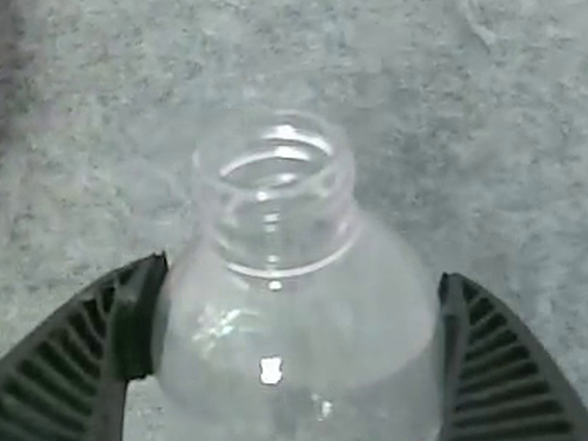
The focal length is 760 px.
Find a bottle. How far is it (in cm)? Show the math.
Position in the image: (297, 341)
Edges: (153, 340), (441, 340)
Apparent span = 441 - 153 = 288 px
Actual span ≈ 4.4 cm
Distance from the camera = focal length × actual span / apparent span = 760 × 4.4 / 288 = 11.6 cm
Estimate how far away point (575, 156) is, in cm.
29.3
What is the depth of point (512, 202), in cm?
28.3
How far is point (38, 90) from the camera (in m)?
0.297
